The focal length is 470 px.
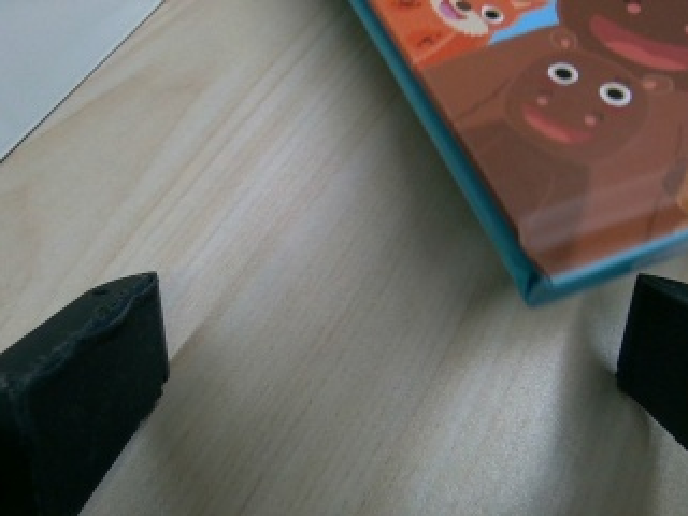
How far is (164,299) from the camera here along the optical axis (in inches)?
4.12

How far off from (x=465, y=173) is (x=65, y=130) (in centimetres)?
10.7

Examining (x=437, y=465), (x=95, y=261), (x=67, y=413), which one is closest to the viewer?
(x=67, y=413)

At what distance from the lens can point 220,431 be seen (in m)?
0.09

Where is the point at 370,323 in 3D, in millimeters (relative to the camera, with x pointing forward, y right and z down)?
(102, 6, 14)

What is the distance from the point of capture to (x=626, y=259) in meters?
0.08

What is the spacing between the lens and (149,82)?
135 mm

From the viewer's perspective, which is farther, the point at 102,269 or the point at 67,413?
the point at 102,269

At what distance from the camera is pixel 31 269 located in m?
0.11

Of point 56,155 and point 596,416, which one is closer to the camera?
point 596,416

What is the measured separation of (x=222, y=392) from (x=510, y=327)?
0.205 ft

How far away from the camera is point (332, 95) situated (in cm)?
13.2

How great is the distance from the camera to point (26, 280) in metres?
0.11

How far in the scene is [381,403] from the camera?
0.09 metres

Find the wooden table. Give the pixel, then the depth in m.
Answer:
(325, 323), 0.102 m

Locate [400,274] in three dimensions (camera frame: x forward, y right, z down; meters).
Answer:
(0.107, 0.013, 0.004)

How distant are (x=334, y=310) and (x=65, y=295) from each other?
6.1 cm
